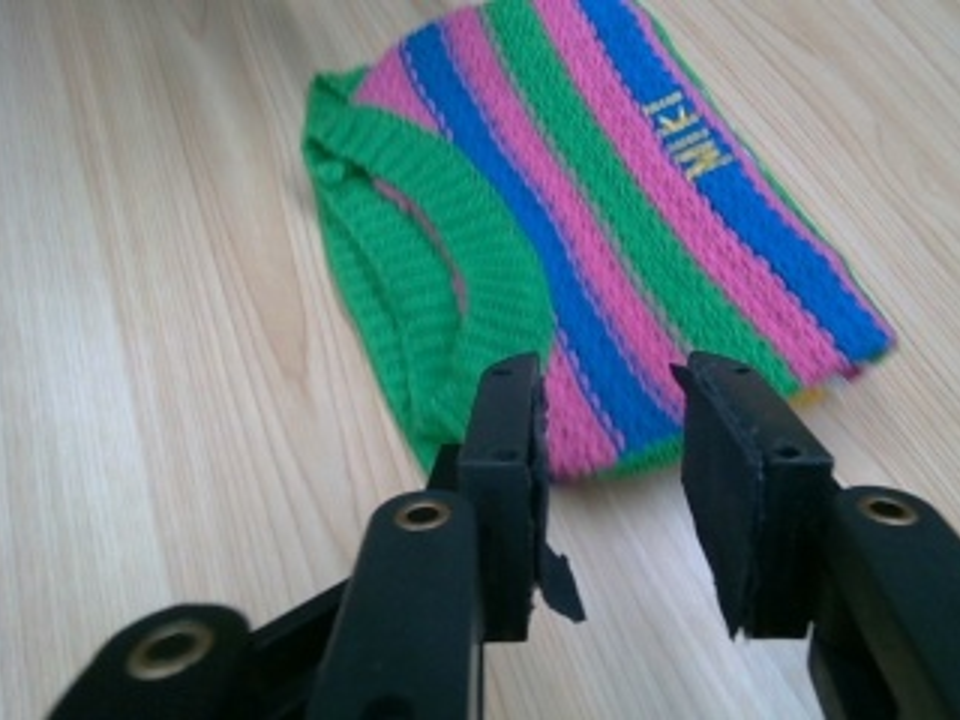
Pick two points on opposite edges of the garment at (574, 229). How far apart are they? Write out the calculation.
Real span ≈ 12.3 cm
Endpoints: (358, 329), (748, 150)
Span in the image = √((748 − 358)² + (329 − 150)²) = 429 px
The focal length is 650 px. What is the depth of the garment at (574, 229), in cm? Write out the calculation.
Distance from the camera = focal length × real span / span in the image = 650 × 12.3 / 429 = 18.6 cm
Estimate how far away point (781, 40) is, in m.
0.277
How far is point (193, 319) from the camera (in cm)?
17.4
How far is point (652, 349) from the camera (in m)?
0.166
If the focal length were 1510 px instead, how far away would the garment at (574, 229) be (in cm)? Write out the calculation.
Distance from the camera = focal length × real span / span in the image = 1510 × 12.3 / 429 = 43.3 cm
